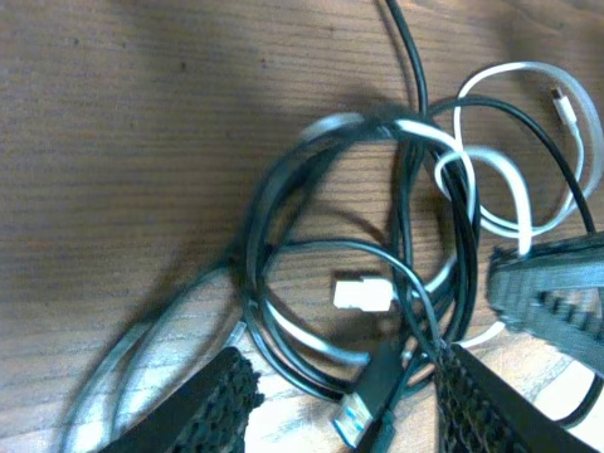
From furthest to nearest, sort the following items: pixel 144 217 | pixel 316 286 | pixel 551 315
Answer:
pixel 316 286 → pixel 144 217 → pixel 551 315

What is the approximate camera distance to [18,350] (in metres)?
0.145

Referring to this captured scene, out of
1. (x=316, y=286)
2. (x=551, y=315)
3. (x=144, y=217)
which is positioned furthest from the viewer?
(x=316, y=286)

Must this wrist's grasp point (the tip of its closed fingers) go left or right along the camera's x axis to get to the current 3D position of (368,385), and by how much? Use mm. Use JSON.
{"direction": "right", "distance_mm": 20}

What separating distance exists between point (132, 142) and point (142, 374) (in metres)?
0.086

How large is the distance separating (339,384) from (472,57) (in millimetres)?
185

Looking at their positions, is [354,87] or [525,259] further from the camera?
[354,87]

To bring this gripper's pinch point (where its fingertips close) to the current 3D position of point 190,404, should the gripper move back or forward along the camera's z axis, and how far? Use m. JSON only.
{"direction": "back", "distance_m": 0.025}

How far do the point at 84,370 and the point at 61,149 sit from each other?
79 mm

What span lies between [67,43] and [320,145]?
0.102m

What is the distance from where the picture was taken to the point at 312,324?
179 millimetres

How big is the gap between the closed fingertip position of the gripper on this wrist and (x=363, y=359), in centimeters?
9.5

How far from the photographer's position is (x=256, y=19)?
0.179 meters

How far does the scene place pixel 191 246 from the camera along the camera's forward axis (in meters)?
0.165

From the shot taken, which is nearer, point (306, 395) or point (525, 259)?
point (525, 259)

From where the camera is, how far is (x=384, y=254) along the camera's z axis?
0.182m

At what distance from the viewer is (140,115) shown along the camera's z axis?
161 mm

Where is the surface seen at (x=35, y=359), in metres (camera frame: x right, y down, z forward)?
(-0.090, 0.045, 0.146)

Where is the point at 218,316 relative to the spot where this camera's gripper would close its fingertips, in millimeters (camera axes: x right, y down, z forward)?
(-41, 2, 72)

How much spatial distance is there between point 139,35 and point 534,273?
170mm

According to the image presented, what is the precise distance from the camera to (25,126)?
149 mm

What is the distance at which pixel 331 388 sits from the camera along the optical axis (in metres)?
0.177

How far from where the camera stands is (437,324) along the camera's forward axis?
18.7cm

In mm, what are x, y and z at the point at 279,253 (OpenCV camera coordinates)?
(-9, 11, 174)

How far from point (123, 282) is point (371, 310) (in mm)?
105

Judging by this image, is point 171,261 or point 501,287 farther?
point 171,261

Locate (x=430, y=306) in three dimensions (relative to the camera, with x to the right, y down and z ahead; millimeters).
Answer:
(60, 37, 185)
